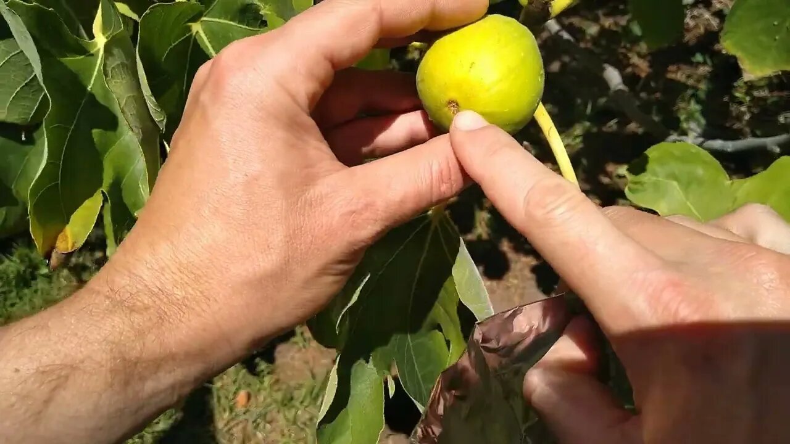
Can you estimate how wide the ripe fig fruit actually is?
Approx. 4.5 centimetres.

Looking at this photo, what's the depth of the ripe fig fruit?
Approx. 36.5 centimetres.

